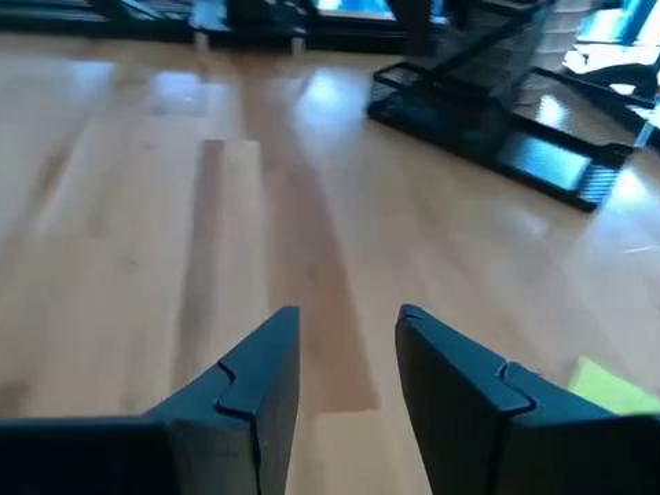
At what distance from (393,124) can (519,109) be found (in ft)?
0.457

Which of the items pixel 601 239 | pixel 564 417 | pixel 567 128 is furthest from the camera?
pixel 567 128

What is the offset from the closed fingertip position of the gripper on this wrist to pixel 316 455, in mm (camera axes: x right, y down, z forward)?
(-12, 62, 64)

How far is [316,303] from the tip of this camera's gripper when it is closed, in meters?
0.125

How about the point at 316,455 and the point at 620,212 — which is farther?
the point at 620,212

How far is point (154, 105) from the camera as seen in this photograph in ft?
1.230

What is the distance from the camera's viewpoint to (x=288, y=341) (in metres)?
0.084

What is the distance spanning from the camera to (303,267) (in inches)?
9.88

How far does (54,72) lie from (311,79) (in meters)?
0.243

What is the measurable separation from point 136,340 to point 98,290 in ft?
0.128

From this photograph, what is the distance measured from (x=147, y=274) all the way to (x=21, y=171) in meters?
0.136

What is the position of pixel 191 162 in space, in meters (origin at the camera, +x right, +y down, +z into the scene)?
(-0.099, -0.060, 0.317)

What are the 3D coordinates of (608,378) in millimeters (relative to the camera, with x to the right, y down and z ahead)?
(133, 63, 218)

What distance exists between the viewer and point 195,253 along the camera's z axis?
24.9 centimetres

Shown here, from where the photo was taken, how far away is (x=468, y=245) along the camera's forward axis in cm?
28.4

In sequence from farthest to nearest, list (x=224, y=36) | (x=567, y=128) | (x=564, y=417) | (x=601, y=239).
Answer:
(x=224, y=36)
(x=567, y=128)
(x=601, y=239)
(x=564, y=417)

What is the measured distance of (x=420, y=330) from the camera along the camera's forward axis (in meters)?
0.091

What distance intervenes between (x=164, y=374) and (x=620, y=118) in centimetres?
45.0

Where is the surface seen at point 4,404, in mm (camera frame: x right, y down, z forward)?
(-129, 62, 171)

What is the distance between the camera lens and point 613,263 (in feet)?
0.951

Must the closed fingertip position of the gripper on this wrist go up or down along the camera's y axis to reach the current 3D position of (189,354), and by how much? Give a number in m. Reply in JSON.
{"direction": "down", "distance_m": 0.029}

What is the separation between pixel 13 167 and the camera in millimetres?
288

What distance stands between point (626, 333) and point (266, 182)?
23.2cm

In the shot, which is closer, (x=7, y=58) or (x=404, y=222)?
(x=404, y=222)

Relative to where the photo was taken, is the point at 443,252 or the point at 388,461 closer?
the point at 388,461

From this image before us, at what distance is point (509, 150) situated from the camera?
37.7 centimetres

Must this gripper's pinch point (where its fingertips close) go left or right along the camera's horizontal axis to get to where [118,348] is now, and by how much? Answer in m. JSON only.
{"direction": "left", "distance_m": 0.101}
